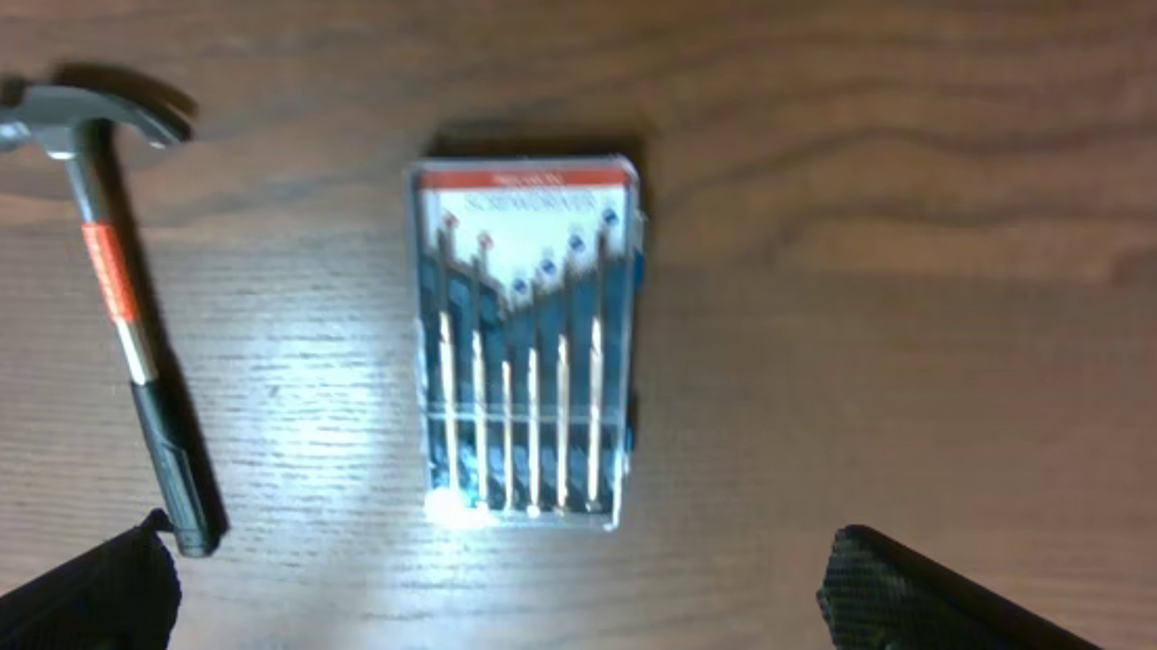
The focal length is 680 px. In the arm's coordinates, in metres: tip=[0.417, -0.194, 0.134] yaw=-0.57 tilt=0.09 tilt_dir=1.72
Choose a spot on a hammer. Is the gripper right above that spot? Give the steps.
Hammer: at (124, 318)
Where the gripper would land: (522, 291)
Offset right in the picture ≈ -0.138 m
Offset up in the picture ≈ -0.012 m
Picture right, in the arm's axes = (cos(yaw), sin(yaw)) = (cos(-0.57), sin(-0.57)) = (0.842, -0.540)
Picture up, in the arm's axes = (-sin(yaw), cos(yaw)) = (0.540, 0.842)
Move = offset right × picture right + offset up × picture up = -0.138 × (0.842, -0.540) + (-0.012) × (0.540, 0.842) = (-0.123, 0.064) m
New position = tip + move = (0.417, -0.194) + (-0.123, 0.064) = (0.294, -0.130) m
Length of the move = √((-0.123)² + 0.064²) = 0.139 m
Lined up (within 0.02 m)? 0.139 ≥ 0.02, so no
